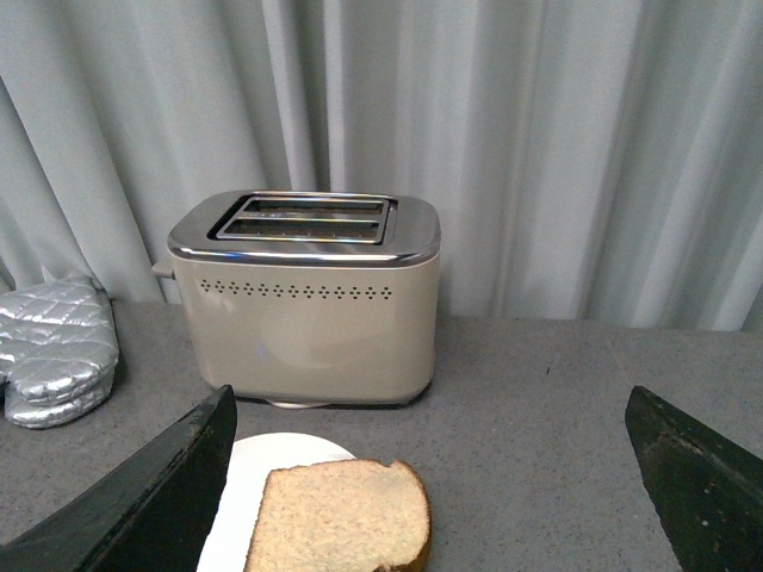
Query: gripper has to go right for the toaster at (304, 299)? Return a boolean.
Result: False
Query: gripper has to go right for the bread at (347, 516)? Return a boolean.
Result: False
Query: In the gripper's own frame, what's the up/down move from the current aim to the bread at (347, 516)? Use cm.
Result: 25.7 centimeters down
Query: what's the forward distance to the bread at (347, 516) from the fingertips along the approach axis
Use cm.
Result: About 14.9 centimeters
Query: How far should I advance the hand so its fingertips are level with the toaster at (304, 299)? Use cm.
Result: About 28.1 centimeters
